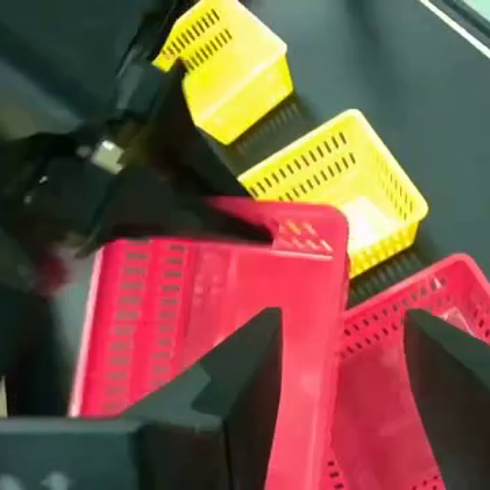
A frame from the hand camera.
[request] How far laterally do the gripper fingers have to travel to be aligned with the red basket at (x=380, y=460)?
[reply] Right: 39 mm
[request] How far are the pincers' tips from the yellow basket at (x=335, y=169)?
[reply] About 277 mm
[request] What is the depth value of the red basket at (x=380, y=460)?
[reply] About 287 mm
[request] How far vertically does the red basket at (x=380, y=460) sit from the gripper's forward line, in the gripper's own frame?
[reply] Down: 173 mm
